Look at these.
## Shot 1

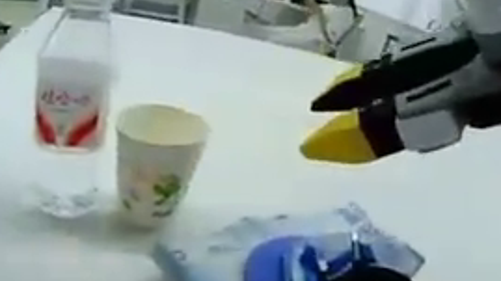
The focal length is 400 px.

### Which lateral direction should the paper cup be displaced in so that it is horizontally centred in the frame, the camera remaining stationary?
right

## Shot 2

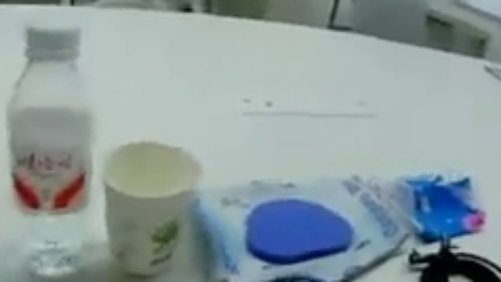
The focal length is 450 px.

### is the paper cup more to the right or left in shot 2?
left

